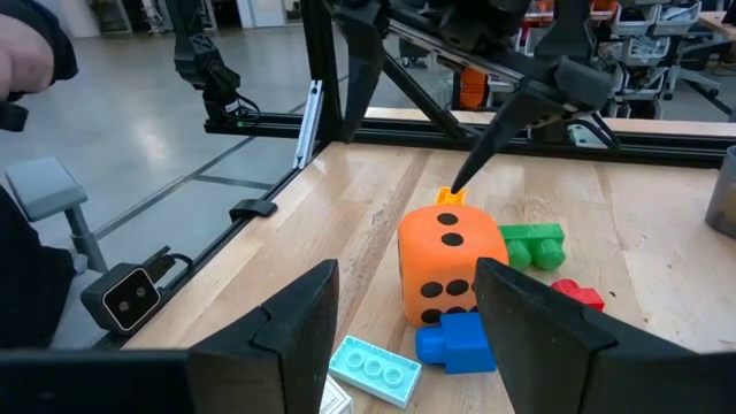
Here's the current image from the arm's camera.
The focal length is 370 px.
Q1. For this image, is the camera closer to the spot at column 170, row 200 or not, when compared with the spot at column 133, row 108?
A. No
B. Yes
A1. B. Yes

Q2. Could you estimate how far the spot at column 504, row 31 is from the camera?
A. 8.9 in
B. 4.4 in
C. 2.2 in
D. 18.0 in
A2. A. 8.9 in

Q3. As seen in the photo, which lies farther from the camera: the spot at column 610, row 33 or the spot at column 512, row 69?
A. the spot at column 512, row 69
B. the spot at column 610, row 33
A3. B. the spot at column 610, row 33

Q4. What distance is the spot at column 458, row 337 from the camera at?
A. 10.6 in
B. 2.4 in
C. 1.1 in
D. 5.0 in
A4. A. 10.6 in

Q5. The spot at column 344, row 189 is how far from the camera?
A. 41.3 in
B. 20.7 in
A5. B. 20.7 in

